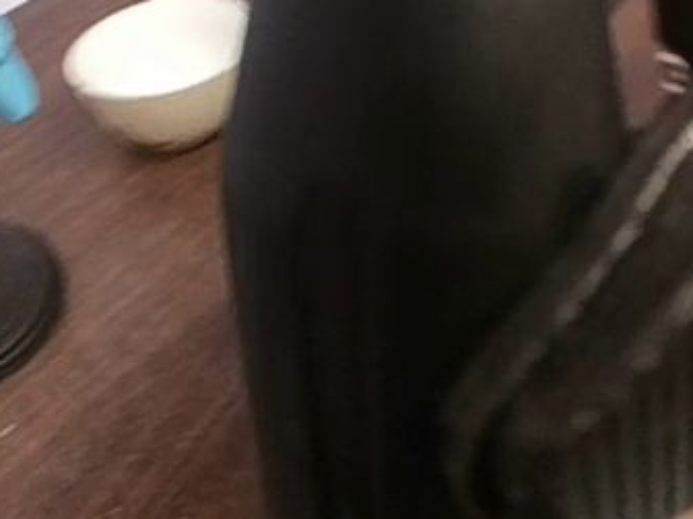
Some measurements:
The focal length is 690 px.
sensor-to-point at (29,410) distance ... 30.4 cm
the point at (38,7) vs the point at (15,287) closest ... the point at (15,287)
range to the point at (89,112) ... 45.8 cm
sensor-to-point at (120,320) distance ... 33.8 cm
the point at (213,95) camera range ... 37.5 cm
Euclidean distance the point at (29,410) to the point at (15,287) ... 6.8 cm
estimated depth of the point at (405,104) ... 3.9 cm
